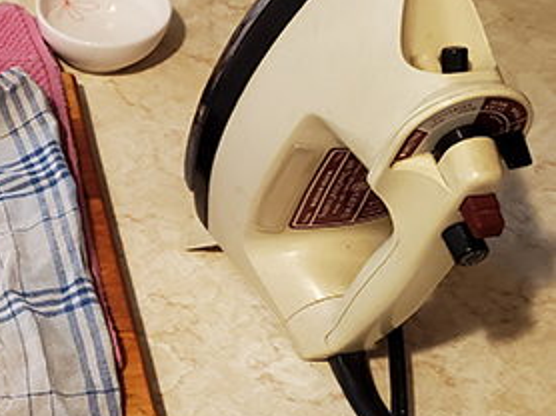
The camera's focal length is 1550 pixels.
Based on this photo, what's the distance between the wooden board near [113, 285] and the clothes iron near [359, 123] in mm?

183 millimeters

Is the white dish nearer the camera than the clothes iron, or is it the reverse?

the clothes iron

